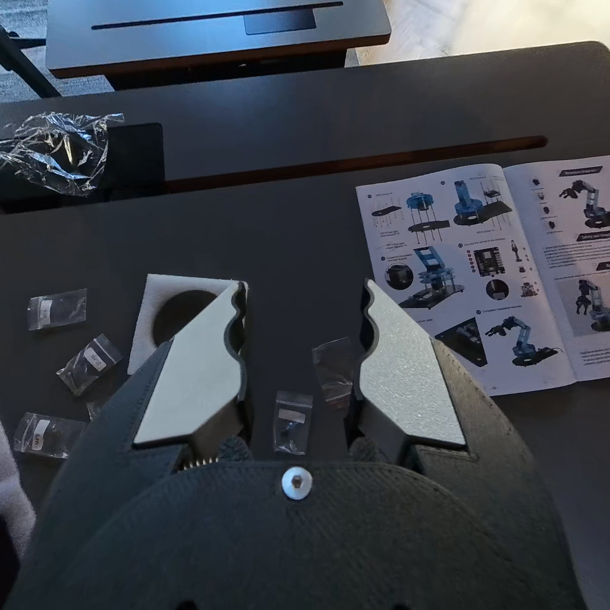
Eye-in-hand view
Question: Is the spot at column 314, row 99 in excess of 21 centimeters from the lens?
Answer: Yes

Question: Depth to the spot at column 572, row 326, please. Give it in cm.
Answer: That's 31 centimeters.

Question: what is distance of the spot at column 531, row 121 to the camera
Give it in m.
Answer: I'd estimate 0.37 meters.

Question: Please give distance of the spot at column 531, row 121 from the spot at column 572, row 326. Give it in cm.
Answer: 30 centimeters

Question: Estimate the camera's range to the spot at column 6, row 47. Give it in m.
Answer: I'd say 1.07 meters.

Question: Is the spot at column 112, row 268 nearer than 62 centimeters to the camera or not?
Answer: Yes

